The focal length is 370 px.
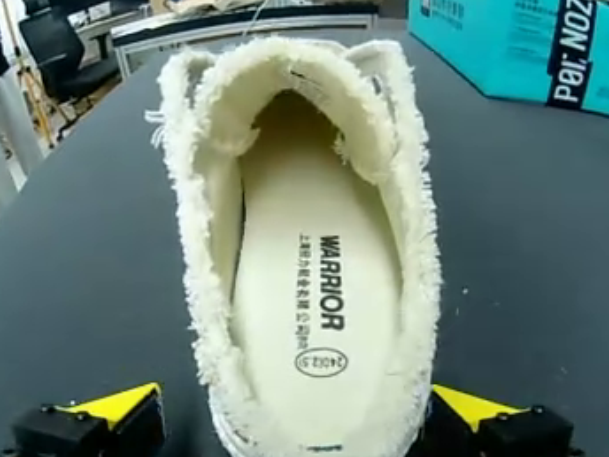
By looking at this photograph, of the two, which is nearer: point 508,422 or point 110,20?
point 508,422

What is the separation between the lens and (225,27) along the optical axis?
116.2 cm

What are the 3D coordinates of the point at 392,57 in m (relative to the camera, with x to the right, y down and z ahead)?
(0.030, -0.057, 0.113)

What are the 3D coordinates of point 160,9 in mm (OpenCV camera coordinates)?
(-681, -1073, 1483)

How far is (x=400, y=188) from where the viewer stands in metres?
0.11

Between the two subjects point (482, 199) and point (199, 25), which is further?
point (199, 25)

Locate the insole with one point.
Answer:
(308, 275)

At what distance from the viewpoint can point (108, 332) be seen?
0.16m

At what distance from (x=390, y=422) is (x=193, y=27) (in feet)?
4.52

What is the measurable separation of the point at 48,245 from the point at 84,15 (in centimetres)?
325.4

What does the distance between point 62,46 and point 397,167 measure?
2759mm

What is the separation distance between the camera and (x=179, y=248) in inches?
7.89

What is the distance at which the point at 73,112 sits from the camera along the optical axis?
2.27 metres

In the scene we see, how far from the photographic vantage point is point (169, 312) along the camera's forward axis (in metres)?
0.17

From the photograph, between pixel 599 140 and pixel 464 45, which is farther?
pixel 464 45

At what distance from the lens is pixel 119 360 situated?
14.6cm

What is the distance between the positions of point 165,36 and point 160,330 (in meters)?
1.32

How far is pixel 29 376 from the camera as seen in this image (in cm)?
13.6
